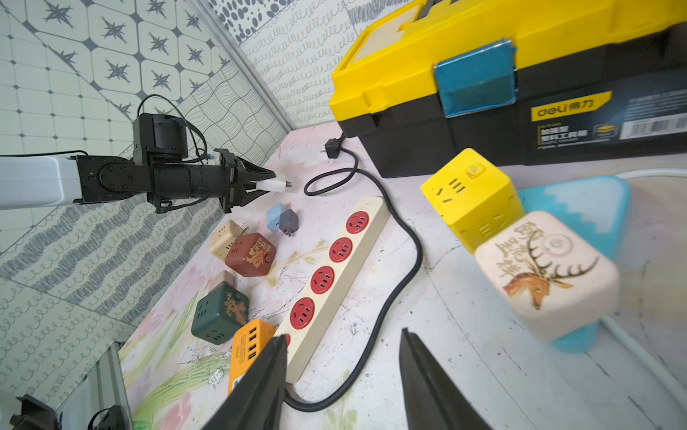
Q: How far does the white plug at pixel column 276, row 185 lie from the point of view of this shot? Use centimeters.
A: Maybe 50.6 cm.
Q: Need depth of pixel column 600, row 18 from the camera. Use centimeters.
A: Pixel column 600, row 18 sits about 17.0 cm away.
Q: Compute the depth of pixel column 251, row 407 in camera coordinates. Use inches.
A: 2.5 in, roughly.
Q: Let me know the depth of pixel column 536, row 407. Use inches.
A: 7.0 in.
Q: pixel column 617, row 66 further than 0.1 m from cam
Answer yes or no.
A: yes
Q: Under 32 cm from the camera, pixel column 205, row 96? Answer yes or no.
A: no
